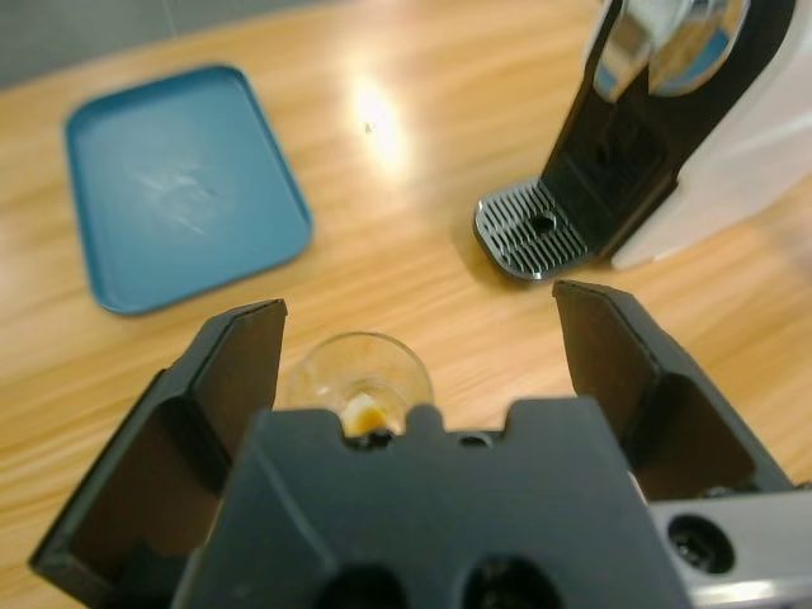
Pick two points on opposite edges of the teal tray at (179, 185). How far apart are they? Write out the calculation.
Physical size ~ 17.1 cm
Edge pixels: (78, 222), (279, 147)
Apparent size = sqrt((279 - 78)**2 + (222 - 147)**2) = 215 px
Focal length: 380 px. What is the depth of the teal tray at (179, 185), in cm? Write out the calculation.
Distance = focal length * physical size / apparent size = 380 * 17.1 / 215 = 30.2 cm
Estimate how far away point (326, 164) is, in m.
0.336
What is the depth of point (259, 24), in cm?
40.0
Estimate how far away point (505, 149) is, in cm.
35.2
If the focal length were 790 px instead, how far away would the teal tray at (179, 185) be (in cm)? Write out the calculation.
Distance = focal length * physical size / apparent size = 790 * 17.1 / 215 = 62.8 cm
